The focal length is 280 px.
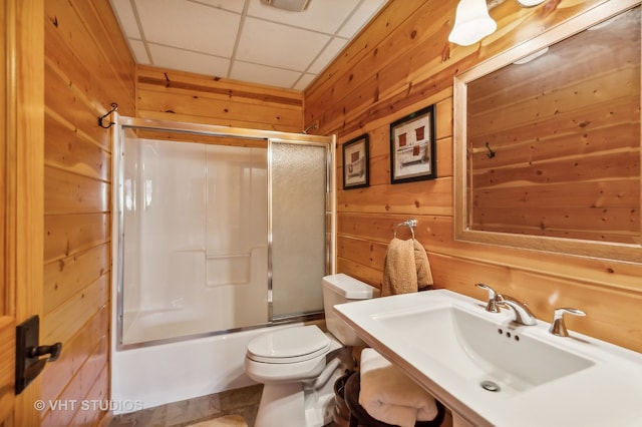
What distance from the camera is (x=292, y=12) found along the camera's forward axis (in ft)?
5.46

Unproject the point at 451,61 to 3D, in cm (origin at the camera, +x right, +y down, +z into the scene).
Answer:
(56, -65, 122)

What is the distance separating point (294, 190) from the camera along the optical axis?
2182mm

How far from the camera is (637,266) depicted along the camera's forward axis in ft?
2.29

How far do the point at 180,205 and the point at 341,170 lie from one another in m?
1.46

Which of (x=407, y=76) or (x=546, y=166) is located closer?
(x=546, y=166)

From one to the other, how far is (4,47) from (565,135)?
1.35 meters

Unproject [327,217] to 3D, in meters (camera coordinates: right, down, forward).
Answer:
(0.05, 0.03, 2.24)

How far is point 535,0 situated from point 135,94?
2.62 metres

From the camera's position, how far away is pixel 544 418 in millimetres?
469

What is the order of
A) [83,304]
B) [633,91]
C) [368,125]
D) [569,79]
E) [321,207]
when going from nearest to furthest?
[633,91], [569,79], [83,304], [368,125], [321,207]

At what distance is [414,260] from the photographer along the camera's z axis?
1295mm

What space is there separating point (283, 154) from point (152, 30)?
1.14 metres

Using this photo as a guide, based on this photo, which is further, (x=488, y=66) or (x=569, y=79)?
(x=488, y=66)

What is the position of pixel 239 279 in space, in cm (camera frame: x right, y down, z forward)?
(-76, 61, 263)

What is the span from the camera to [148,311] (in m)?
2.33

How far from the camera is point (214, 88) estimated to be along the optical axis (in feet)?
8.37

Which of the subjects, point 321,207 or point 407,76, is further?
point 321,207

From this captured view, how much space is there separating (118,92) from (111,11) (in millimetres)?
445

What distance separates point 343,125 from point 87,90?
4.89 ft

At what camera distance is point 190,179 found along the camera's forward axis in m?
2.52

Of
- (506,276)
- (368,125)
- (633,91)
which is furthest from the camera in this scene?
(368,125)

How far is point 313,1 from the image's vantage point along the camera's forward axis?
1.58 meters
